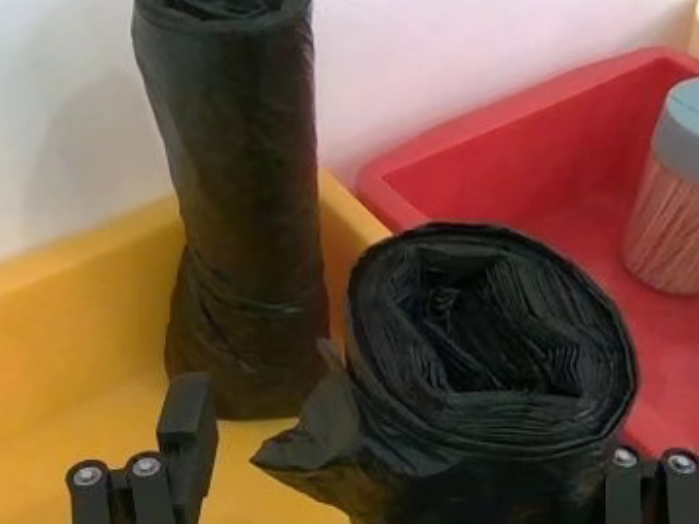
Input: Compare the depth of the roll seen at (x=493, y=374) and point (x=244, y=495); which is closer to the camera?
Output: roll seen at (x=493, y=374)
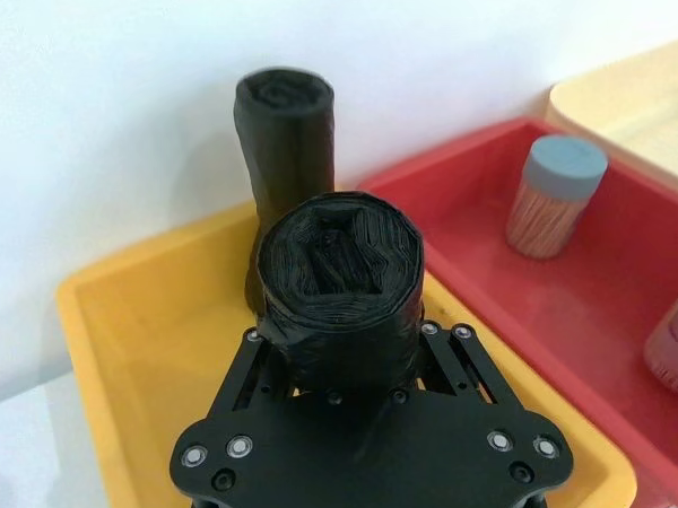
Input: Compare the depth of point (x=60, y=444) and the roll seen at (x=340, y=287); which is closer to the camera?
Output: roll seen at (x=340, y=287)
